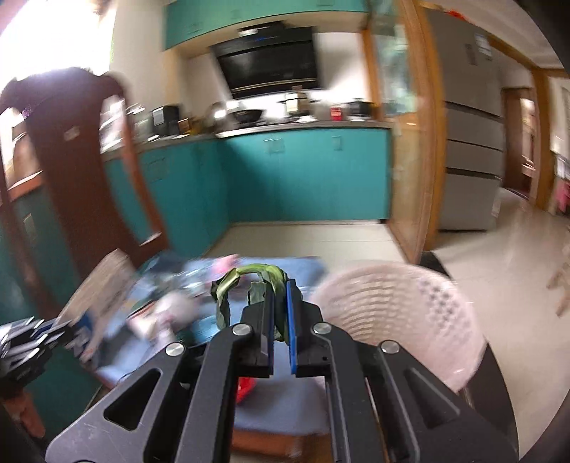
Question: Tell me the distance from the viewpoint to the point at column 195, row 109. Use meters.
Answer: 1.9 m

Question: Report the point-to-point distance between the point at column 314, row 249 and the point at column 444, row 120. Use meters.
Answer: 1.1 m

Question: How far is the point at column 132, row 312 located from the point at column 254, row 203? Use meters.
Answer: 1.5 m

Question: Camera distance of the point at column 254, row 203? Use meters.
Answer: 1.7 m

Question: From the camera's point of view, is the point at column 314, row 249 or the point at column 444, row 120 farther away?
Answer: the point at column 314, row 249

